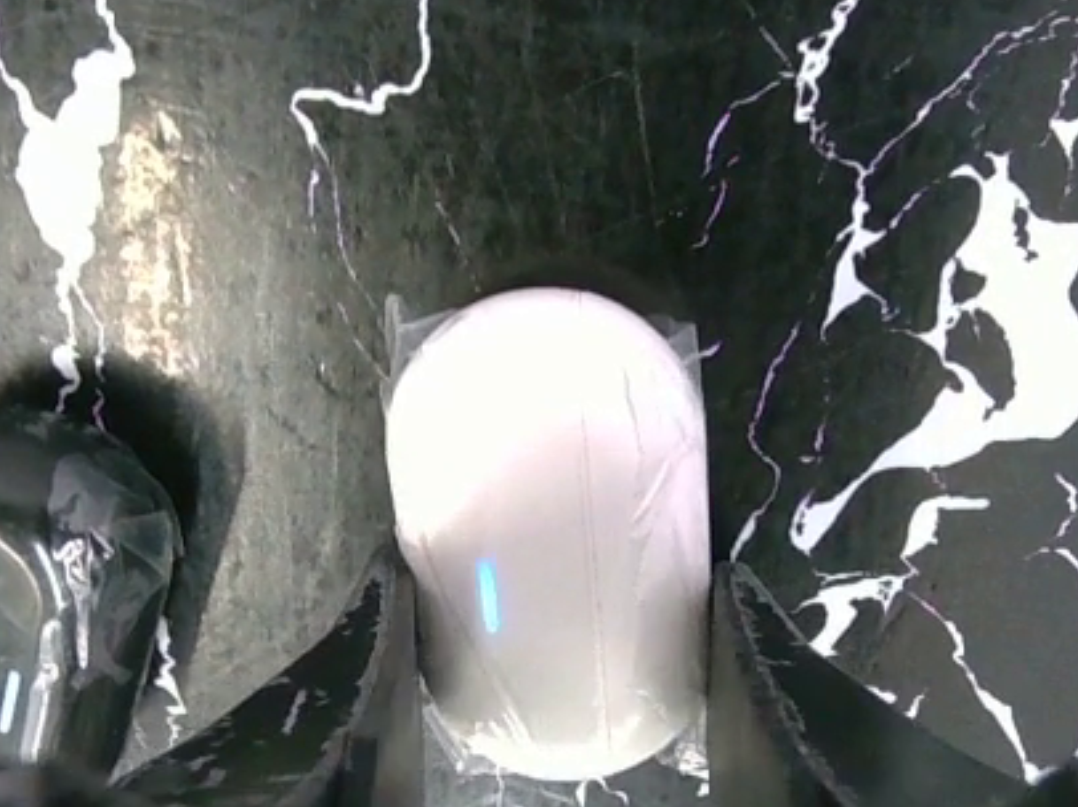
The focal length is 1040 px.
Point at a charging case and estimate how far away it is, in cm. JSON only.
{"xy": [542, 415], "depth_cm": 12.0}
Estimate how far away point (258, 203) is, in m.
0.134
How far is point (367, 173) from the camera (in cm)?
13.2
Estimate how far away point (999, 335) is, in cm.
13.9
